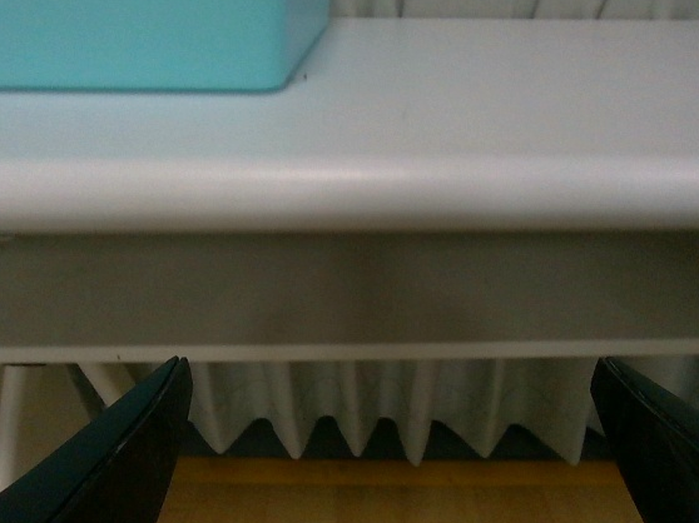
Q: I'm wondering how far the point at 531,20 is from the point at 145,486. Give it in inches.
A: 22.2in
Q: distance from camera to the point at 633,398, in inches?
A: 3.5in
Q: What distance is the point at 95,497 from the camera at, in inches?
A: 2.7in
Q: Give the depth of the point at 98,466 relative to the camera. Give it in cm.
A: 6.9cm
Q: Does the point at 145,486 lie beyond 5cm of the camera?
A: yep
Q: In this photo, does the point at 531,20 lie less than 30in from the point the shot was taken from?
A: yep
